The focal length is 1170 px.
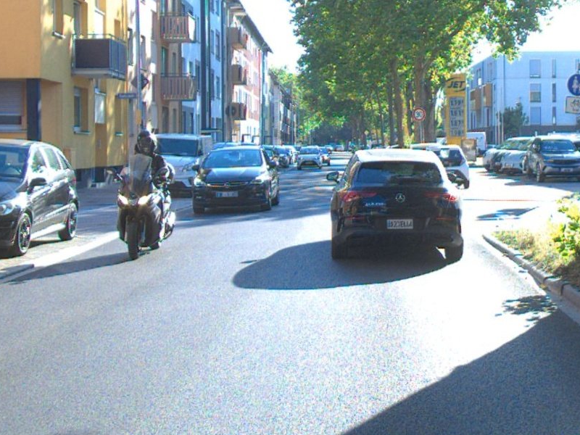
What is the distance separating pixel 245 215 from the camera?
2550cm

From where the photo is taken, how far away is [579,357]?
855 cm

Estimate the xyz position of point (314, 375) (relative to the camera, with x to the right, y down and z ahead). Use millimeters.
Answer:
(170, 1009, 7976)

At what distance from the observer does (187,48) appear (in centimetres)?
6598

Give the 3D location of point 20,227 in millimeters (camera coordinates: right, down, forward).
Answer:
(-3889, 124, 17513)

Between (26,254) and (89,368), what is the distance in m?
9.51

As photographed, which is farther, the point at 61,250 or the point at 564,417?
the point at 61,250

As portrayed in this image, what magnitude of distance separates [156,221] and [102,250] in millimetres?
1616

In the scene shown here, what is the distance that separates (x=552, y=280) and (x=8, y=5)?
25.1 m

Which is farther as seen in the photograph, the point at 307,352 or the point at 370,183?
the point at 370,183

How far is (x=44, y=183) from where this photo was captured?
18.2 m

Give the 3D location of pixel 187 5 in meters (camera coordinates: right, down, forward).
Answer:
(-5.77, -11.40, 66.25)

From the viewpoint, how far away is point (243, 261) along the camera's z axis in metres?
15.8

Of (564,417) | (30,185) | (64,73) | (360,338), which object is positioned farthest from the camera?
(64,73)

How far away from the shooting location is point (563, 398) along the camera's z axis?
7.14 meters

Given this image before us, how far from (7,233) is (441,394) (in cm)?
1124

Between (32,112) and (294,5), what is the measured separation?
21.0 m

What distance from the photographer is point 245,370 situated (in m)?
8.08

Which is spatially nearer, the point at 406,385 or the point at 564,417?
the point at 564,417

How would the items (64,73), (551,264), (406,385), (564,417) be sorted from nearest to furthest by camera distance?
(564,417) → (406,385) → (551,264) → (64,73)

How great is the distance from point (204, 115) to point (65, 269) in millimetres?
57670

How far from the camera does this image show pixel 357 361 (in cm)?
841

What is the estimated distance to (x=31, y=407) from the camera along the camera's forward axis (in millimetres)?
7285
